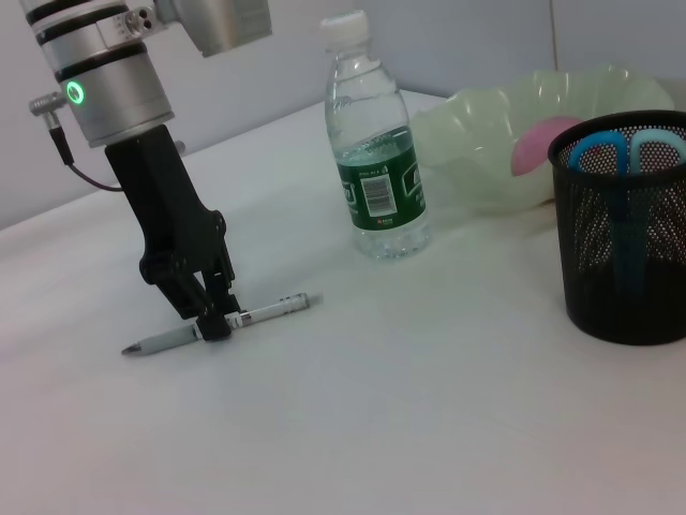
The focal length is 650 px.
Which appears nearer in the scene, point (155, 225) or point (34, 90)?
point (155, 225)

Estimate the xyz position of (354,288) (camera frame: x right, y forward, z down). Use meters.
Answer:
(0.003, 0.482, 0.021)

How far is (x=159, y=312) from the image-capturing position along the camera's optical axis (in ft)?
1.71

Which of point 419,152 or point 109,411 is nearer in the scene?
point 109,411

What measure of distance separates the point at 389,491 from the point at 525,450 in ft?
0.22

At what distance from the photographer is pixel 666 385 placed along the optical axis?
32.8 centimetres

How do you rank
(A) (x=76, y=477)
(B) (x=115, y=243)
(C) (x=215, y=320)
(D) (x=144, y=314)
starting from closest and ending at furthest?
(A) (x=76, y=477) → (C) (x=215, y=320) → (D) (x=144, y=314) → (B) (x=115, y=243)

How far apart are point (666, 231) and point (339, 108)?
0.23 meters

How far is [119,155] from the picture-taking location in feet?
1.27

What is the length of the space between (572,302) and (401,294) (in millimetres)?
123

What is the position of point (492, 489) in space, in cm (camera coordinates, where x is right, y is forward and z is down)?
(6.5, 29.9, 10.5)

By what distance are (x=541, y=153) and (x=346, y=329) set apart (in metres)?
0.21

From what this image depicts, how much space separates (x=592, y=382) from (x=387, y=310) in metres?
0.15

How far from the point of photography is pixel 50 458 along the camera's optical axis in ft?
1.30

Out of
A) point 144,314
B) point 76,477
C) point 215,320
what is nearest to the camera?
point 76,477

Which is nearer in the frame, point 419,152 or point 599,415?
point 599,415

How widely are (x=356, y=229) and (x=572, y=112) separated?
0.26 m

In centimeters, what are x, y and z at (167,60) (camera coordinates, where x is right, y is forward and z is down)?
(-23.5, 84.0, -25.5)

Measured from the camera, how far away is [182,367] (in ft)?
1.46

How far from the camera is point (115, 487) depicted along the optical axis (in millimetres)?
361

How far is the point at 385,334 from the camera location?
423 millimetres

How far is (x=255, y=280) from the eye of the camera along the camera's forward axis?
52.9 centimetres

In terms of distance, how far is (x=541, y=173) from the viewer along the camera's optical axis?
18.55 inches
